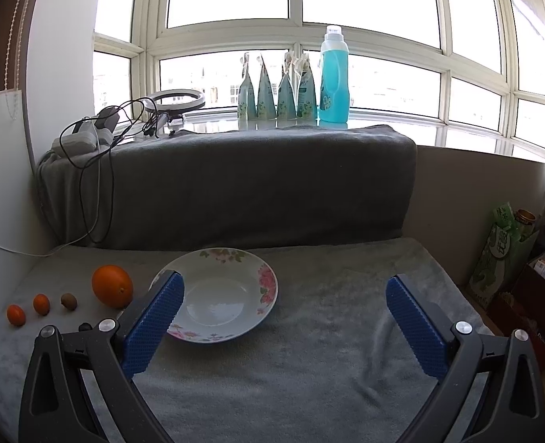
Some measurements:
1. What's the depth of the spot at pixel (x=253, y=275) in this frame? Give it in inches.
Somewhere near 14.0 in.
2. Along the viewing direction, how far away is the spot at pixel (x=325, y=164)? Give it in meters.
Somewhere near 0.397 m.
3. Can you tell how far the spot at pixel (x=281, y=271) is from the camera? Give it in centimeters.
The camera is 38.7 cm from the spot at pixel (x=281, y=271).
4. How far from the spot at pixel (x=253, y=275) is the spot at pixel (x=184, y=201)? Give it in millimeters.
Close to 181 mm.
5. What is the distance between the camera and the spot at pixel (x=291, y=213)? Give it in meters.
I'd say 0.437 m.
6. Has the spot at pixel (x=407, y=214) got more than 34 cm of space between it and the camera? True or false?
true
